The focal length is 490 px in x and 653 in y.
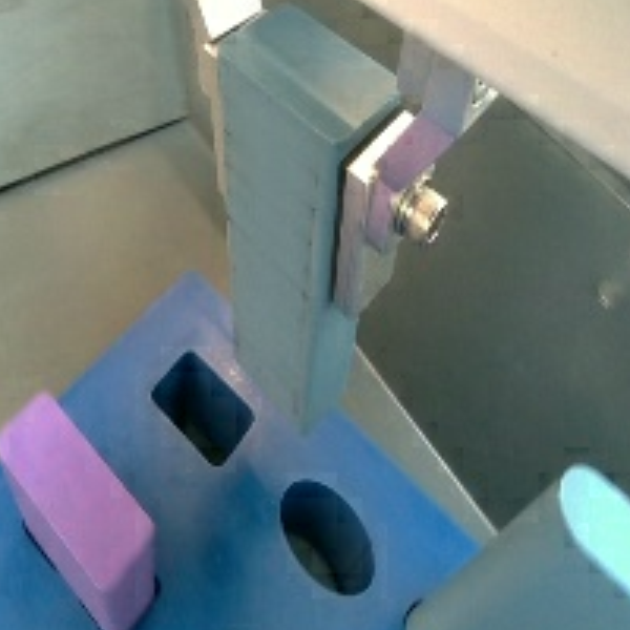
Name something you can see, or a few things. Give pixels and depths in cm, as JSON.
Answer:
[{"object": "pink block", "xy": [74, 518], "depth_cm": 14.2}]

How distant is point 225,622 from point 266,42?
157mm

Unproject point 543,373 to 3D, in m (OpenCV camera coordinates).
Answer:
(0.122, 0.023, 0.272)

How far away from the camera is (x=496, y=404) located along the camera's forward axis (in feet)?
0.95

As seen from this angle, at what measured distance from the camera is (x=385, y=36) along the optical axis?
0.958ft

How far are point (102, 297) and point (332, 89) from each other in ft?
0.76

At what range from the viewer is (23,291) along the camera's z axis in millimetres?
286

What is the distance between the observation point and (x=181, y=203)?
0.36 meters

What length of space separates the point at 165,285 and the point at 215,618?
0.581ft

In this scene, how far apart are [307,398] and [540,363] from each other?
163 mm

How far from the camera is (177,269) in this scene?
327 mm

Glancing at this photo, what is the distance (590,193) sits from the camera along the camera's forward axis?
24.5cm

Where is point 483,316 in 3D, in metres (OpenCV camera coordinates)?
(0.095, 0.001, 0.286)

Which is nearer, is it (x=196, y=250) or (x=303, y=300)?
(x=303, y=300)

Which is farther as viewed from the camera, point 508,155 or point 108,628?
point 508,155

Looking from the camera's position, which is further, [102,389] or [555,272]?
[555,272]

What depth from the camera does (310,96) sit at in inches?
4.48

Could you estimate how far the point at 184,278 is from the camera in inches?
10.30
